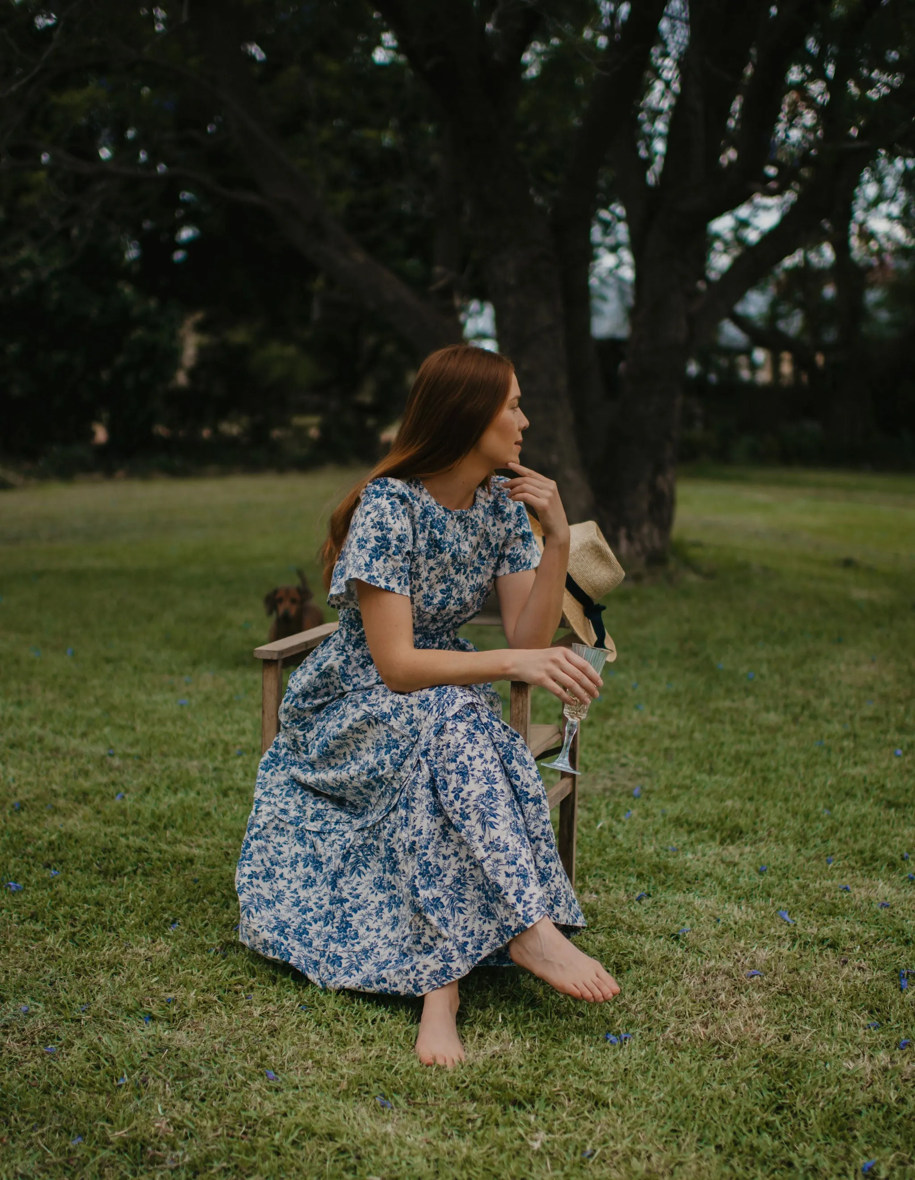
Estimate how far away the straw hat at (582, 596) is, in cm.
279.1
